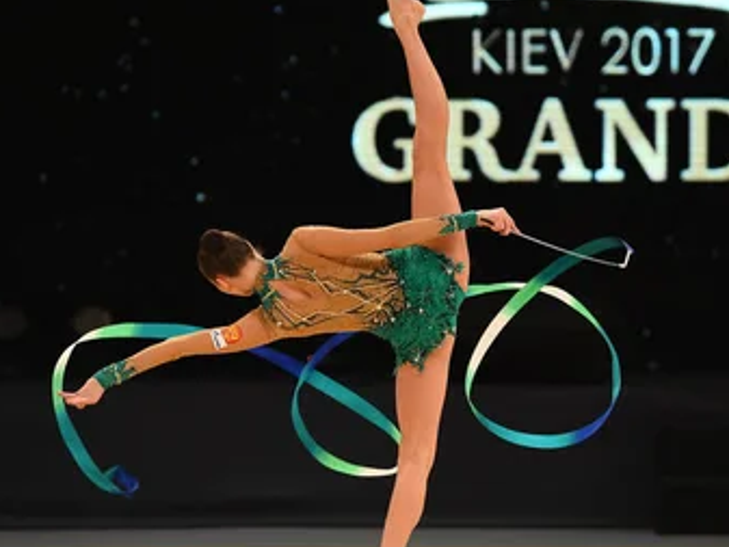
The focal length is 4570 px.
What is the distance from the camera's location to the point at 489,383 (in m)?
20.4

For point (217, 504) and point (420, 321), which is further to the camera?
point (217, 504)

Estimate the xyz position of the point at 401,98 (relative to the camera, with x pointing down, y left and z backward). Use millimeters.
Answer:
(-778, -163, -20292)

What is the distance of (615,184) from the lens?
2025 cm

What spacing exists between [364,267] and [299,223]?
6.37 meters

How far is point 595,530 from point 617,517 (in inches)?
6.3

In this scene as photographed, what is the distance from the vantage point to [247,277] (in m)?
13.5

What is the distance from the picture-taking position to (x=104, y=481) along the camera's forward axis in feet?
45.6

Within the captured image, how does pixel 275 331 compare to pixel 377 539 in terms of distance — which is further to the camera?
pixel 377 539

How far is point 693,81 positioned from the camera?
2022 centimetres

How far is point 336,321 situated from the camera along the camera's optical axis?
13921mm

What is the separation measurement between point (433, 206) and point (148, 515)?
22.4 ft

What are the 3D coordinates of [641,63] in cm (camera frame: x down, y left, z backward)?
(-93, -123, -2022)

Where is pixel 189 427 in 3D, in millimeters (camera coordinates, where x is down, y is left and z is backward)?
(689, 786, -20523)

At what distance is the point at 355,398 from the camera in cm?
1595

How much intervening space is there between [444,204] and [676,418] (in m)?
6.44

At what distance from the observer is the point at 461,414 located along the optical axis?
20.4 metres

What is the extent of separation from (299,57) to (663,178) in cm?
171

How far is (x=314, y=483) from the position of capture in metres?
20.5

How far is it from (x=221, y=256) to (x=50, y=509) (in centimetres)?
732
